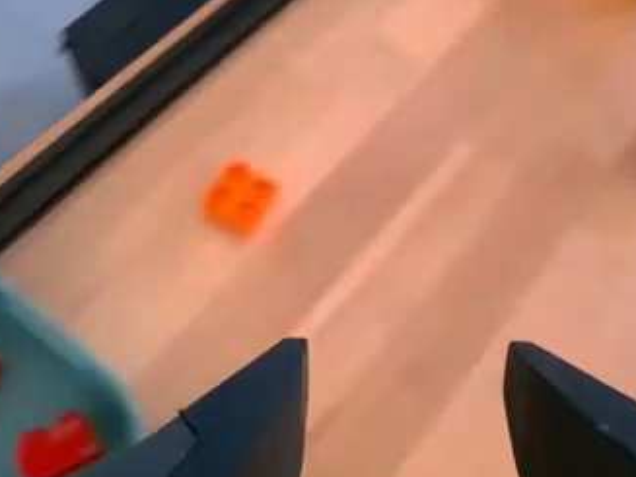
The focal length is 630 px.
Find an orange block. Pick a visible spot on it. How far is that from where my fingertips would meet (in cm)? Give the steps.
Where the fingertips would meet: at (408, 369), depth ≈ 11.0 cm
Orange block: at (242, 193), depth ≈ 36.3 cm
Ahead = object depth - fingertip depth = 36.3 - 11.0 = 25.3 cm
Right of the fingertips ≈ -7.2 cm
Down from the fingertips ≈ -5.7 cm
Straight-line distance = √(ahead² + right² + down²) = √(25.3² + (-7.2)² + (-5.7)²) = 26.9 cm
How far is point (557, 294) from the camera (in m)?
0.407
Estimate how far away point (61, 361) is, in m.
0.314
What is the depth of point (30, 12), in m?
1.313
